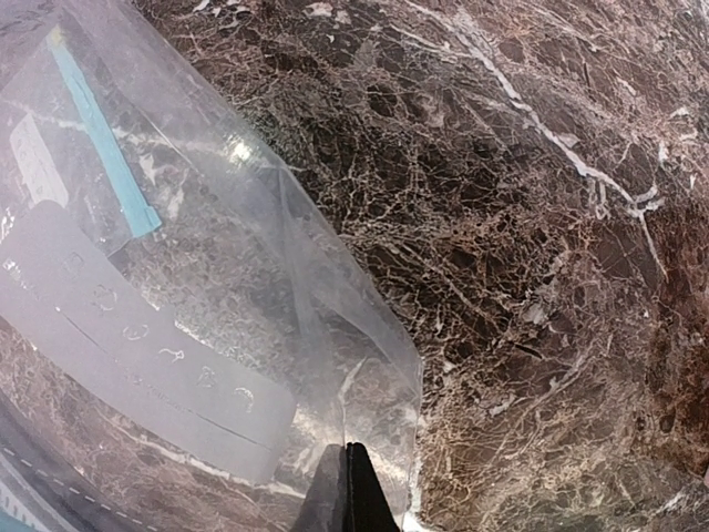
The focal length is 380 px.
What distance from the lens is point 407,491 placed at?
0.176 meters

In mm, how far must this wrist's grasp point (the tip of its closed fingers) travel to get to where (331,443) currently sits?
93

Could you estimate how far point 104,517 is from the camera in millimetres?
191

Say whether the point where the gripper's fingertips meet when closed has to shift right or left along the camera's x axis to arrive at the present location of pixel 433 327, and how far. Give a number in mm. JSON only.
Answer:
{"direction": "right", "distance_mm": 42}

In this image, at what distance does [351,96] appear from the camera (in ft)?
0.590

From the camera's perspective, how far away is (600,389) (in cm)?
17.1

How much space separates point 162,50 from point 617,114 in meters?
0.275

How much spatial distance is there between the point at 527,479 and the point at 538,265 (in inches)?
4.70

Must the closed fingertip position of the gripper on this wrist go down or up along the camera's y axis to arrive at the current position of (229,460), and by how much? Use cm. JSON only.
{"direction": "down", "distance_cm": 5.5}

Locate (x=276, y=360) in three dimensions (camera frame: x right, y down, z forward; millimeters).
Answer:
(-34, 47, 184)

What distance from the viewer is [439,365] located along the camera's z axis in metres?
0.176

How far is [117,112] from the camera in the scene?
0.188 meters

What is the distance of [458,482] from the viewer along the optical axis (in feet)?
0.573

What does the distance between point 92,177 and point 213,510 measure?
0.690ft

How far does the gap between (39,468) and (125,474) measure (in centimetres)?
9.2

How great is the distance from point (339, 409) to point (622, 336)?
6.33 inches

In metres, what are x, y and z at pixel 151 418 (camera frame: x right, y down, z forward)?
(-0.111, 0.087, 0.187)

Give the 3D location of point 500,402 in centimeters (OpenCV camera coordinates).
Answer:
(7.9, 6.9, 17.4)

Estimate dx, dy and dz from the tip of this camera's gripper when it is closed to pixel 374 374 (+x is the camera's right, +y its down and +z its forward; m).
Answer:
(0.014, 0.000, 0.085)

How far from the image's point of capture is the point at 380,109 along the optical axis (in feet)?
0.587

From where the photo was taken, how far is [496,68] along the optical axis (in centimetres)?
17.6

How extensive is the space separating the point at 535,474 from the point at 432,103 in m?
0.209
